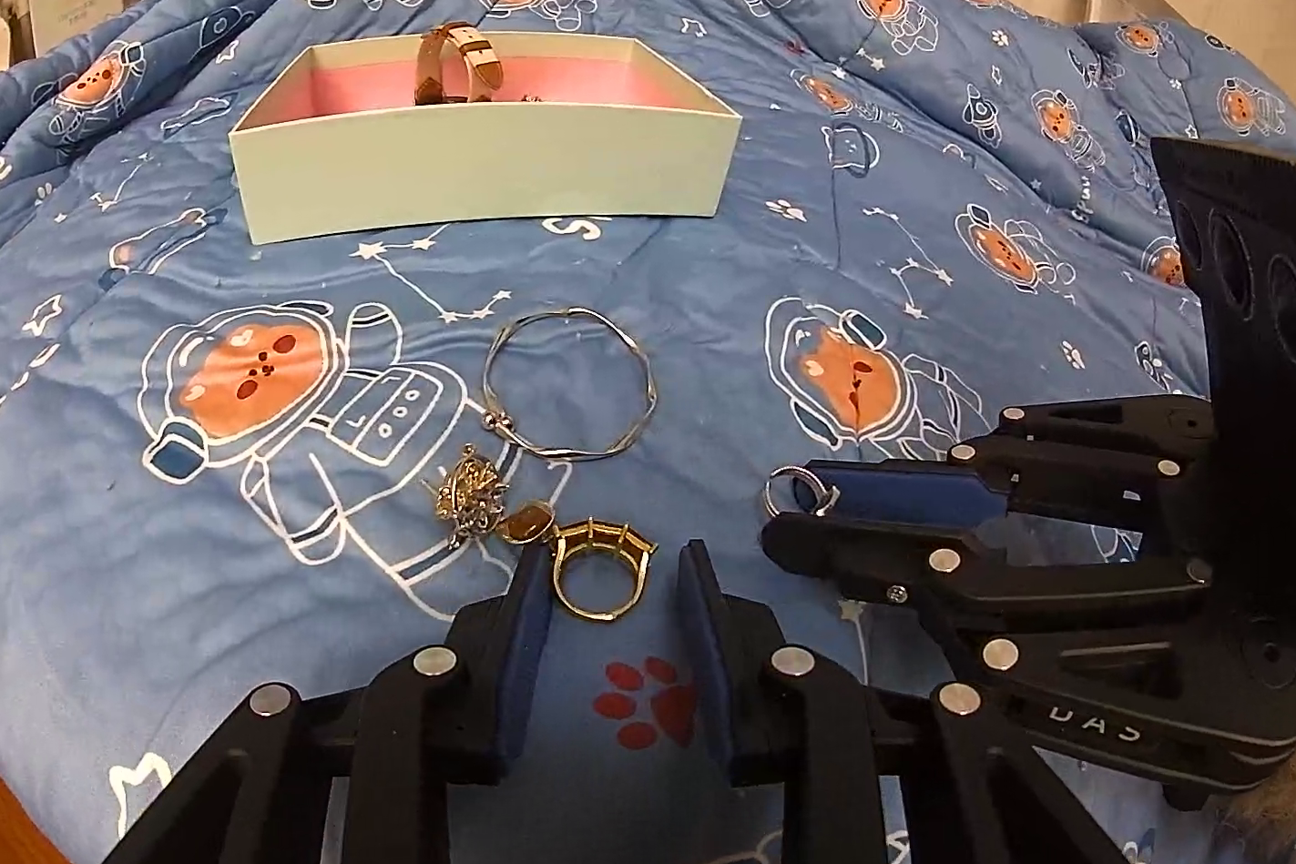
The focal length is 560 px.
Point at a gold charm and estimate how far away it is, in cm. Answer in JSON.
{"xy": [470, 496], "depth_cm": 12.4}
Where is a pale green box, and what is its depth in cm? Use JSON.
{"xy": [449, 163], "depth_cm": 18.3}
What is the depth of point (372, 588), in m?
0.107
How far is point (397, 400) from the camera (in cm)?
14.1
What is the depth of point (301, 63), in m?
0.217
